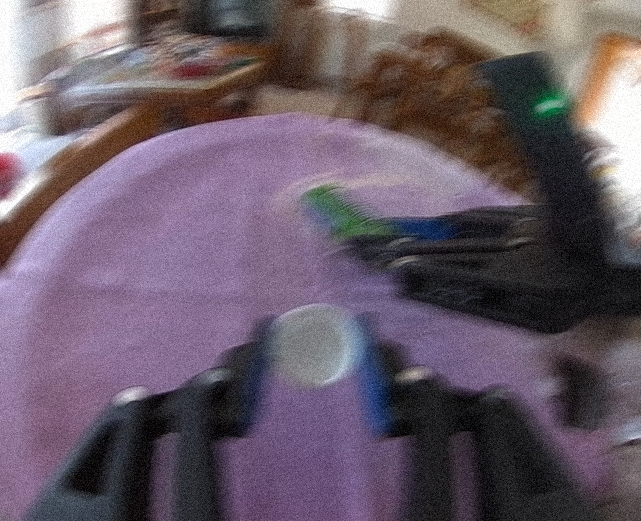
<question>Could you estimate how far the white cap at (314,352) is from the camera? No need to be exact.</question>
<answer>around 4 in</answer>
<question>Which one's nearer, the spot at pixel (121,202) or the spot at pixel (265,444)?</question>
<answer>the spot at pixel (265,444)</answer>
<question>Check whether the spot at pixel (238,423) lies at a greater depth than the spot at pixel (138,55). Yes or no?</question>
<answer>no</answer>
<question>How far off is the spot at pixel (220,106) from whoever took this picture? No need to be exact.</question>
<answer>around 70 in</answer>
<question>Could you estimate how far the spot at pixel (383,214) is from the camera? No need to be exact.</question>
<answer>around 10 in</answer>
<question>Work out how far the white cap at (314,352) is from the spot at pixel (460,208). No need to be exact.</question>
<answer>around 10 in</answer>
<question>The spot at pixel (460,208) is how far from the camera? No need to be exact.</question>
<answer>around 11 in</answer>
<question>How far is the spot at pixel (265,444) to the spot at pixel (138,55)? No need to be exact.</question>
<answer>around 105 in</answer>
